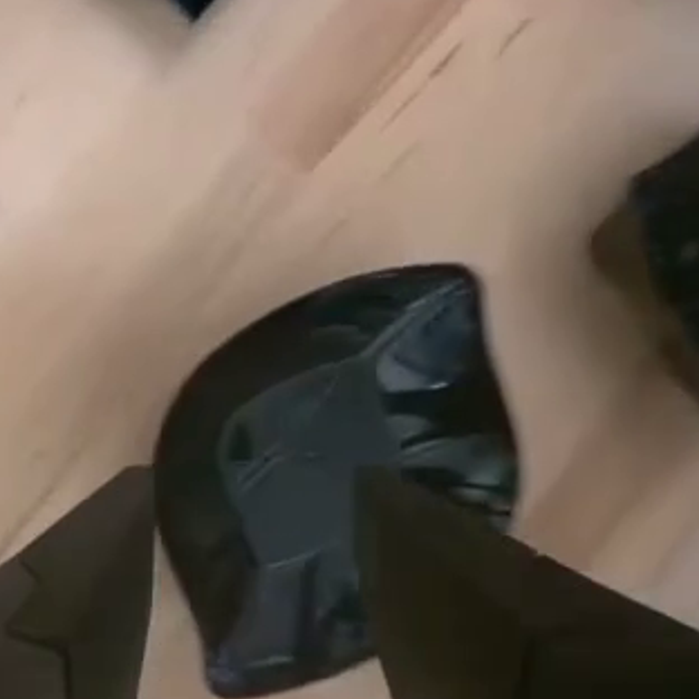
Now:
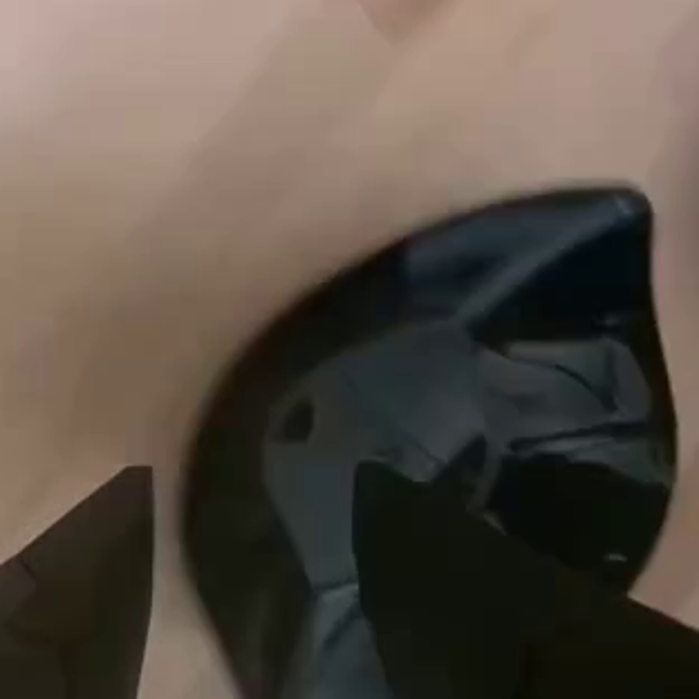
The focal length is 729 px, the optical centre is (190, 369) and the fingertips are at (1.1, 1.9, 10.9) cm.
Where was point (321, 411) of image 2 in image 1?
[257, 430]
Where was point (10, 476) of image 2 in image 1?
[31, 470]
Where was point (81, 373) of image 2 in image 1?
[83, 395]
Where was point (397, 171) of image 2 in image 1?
[308, 254]
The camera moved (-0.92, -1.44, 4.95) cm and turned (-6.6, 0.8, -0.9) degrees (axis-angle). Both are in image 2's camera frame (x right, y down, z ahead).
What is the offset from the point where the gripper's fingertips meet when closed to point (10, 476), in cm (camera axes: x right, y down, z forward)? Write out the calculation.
Same point in image 1: (31, 470)
Lens distortion: small
Corrected for the turn = (31, 470) rotated by (6.6, -0.8, 0.9) degrees = (21, 383)
Shift in y = 383 - 476 = -93 px
Pixels from centre = 383 - 369 = 14 px
Depth = (focal length * move down - pixels from centre * move ahead) / shift = (729 * (-1.44) - 14 * 4.95) / (-93) = (-1049.76 - 69.3) / (-93) = -1119.06 / (-93) = 12.0 cm
Right of the camera = (x - centre x) * depth / focal length = (10 - 190) * 12.0 / 729 = -3.0 cm
Down from the camera = (y - centre y) * depth / focal length = (476 - 369) * 12.0 / 729 = 1.8 cm
From the fingertips = (right, down, depth) - fingertips = (-3.0, 1.8, 12.0) - (1.1, 1.9, 10.9) = (-4.1, -0.1, 1.1) cm
Between the fingers? maybe
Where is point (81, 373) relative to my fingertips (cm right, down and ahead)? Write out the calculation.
Same point in image 1: (83, 395)
Lens distortion: small
Corrected for the turn = (83, 395) rotated by (6.6, -0.8, 0.9) degrees = (73, 309)
Shift in y = 309 - 373 = -64 px
Pixels from centre = 309 - 369 = -60 px
Depth = (focal length * move down - pixels from centre * move ahead) / shift = (729 * (-1.44) - (-60) * 4.95) / (-64) = (-1049.76 - (-297)) / (-64) = -752.76 / (-64) = 11.8 cm
Right of the camera = (x - centre x) * depth / focal length = (81 - 190) * 11.8 / 729 = -1.8 cm
Down from the camera = (y - centre y) * depth / focal length = (373 - 369) * 11.8 / 729 = 0.1 cm
From the fingertips = (right, down, depth) - fingertips = (-1.8, 0.1, 11.8) - (1.1, 1.9, 10.9) = (-2.9, -1.8, 0.9) cm
Between the fingers? maybe
